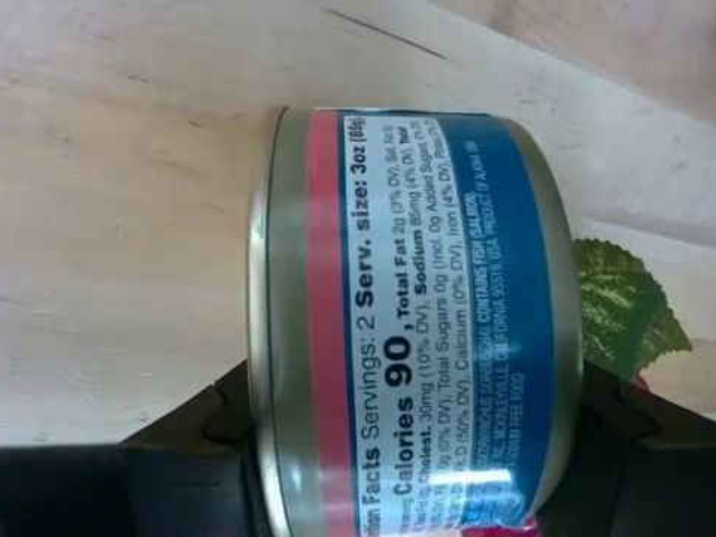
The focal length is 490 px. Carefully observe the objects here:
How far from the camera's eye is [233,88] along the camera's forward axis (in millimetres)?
120

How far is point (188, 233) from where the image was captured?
128mm

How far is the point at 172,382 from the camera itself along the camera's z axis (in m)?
0.142

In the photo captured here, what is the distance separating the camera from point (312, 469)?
63mm

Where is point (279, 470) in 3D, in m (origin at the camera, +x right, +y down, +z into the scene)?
(-0.010, 0.026, 0.063)

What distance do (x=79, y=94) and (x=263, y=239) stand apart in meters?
0.077

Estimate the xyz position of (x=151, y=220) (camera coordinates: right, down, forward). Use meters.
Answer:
(-0.052, -0.012, 0.124)

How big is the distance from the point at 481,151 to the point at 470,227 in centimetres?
1.4

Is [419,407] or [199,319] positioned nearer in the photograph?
[419,407]

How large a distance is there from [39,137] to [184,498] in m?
0.099

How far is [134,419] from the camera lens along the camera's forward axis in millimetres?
142

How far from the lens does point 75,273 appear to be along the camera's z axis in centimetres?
12.2

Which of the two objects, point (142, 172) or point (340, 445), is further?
point (142, 172)

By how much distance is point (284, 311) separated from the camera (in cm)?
6.0

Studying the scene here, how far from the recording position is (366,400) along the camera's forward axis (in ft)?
0.200

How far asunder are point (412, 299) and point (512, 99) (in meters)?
0.112

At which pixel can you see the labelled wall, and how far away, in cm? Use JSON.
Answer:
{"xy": [412, 299], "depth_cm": 6.2}

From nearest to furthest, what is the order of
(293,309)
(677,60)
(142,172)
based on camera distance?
(293,309)
(142,172)
(677,60)
